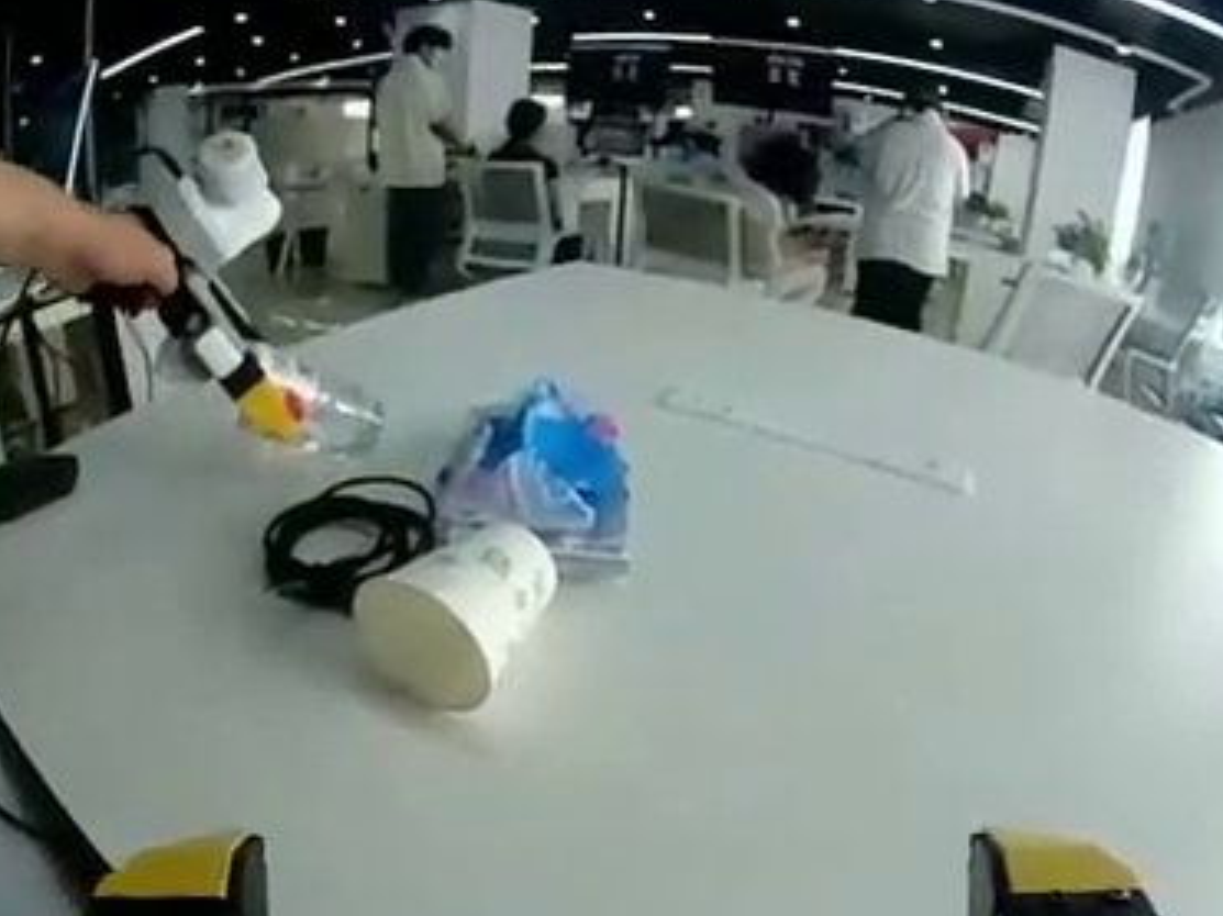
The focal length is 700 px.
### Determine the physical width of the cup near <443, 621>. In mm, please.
66 millimetres wide.

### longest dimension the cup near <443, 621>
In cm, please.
close to 9.8 centimetres

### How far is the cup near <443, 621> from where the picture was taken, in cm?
That's 28.7 centimetres.

